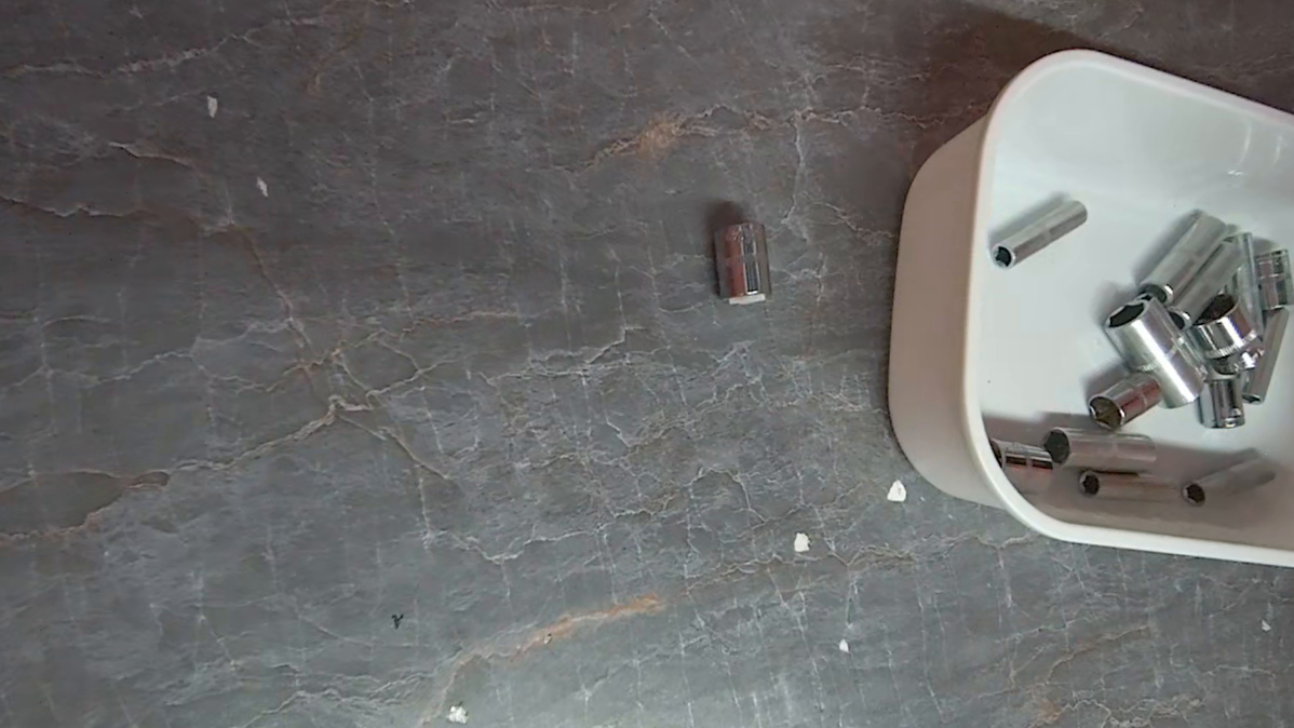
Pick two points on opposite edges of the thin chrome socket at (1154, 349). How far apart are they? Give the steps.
True size ~ 5.1 cm
Edge pixels: (1124, 303), (1189, 402)
Apparent size = sqrt((1189 - 1124)**2 + (402 - 303)**2) = 118 px
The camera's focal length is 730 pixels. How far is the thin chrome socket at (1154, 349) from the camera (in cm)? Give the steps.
Depth = focal length * true size / apparent size = 730 * 5.1 / 118 = 31.6 cm
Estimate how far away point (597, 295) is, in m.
0.28
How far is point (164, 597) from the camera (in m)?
0.23
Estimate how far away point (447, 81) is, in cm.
26.4
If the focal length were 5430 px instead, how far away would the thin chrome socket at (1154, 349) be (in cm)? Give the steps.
Depth = focal length * true size / apparent size = 5430 * 5.1 / 118 = 234.7 cm
